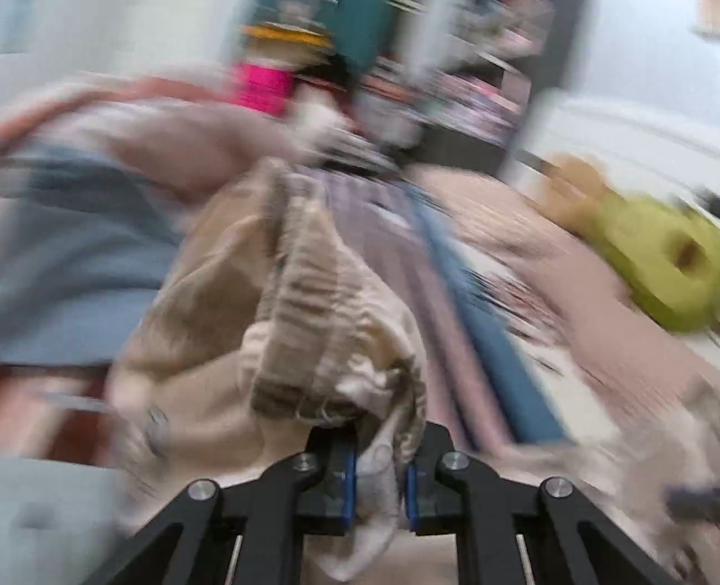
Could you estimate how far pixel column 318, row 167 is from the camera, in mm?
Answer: That's 1751 mm.
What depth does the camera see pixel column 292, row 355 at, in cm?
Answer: 8.2 cm from the camera.
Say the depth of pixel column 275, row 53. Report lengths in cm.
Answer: Estimated at 213.0 cm.
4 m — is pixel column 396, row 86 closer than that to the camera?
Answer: yes
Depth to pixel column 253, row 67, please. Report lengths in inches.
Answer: Roughly 81.8 in.
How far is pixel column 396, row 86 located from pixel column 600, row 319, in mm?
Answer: That's roughly 2664 mm.
